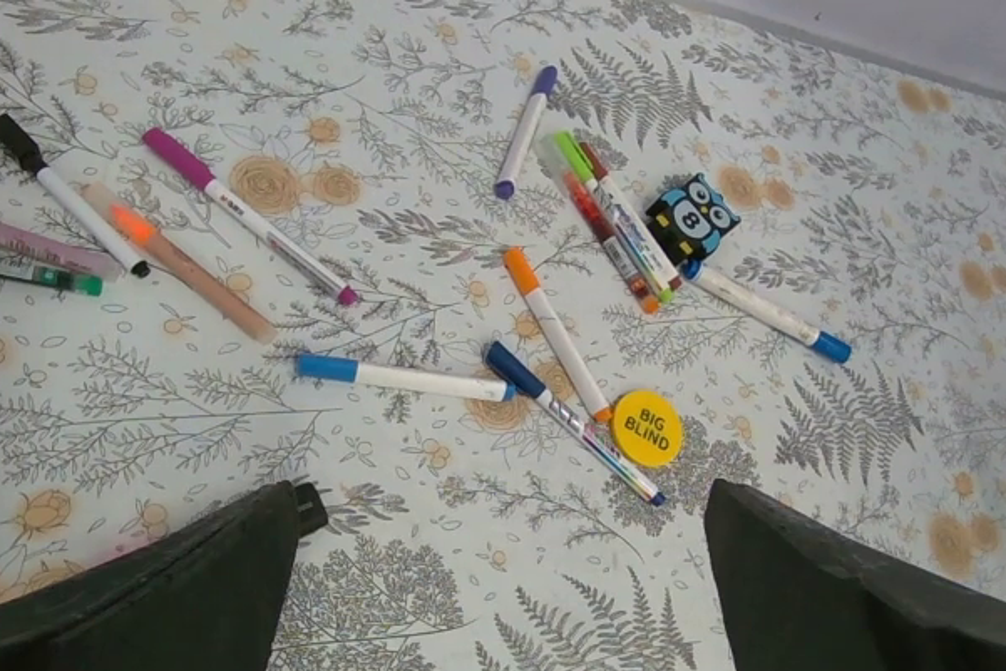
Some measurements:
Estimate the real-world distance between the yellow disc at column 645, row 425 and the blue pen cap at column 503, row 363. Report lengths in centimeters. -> About 10.1 centimeters.
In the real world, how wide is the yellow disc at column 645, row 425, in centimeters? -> About 5.0 centimeters.
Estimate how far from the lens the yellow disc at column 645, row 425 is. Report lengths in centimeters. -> About 45.4 centimeters.
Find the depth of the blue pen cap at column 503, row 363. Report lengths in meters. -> About 0.425 meters.
